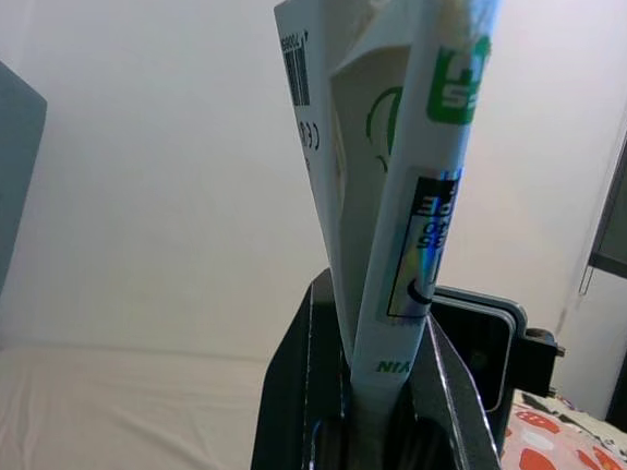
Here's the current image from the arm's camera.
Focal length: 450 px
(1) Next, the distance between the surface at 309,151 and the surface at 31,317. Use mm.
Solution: 1011 millimeters
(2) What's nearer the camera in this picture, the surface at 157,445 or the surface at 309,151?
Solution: the surface at 309,151
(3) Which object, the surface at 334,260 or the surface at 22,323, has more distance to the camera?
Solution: the surface at 22,323
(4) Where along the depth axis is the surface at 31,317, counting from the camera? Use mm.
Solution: 892 millimeters
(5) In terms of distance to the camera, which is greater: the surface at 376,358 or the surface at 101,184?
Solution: the surface at 101,184
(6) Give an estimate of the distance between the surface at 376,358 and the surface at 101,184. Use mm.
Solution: 915 millimeters
